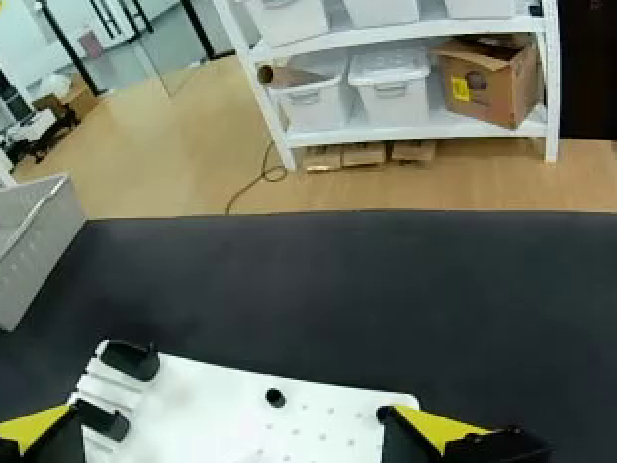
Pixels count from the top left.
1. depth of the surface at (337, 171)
179.0 centimeters
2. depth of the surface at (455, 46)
137.5 centimeters
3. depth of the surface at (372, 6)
124.8 centimeters
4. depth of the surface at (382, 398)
26.1 centimeters
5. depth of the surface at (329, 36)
137.4 centimeters
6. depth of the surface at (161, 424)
28.5 centimeters
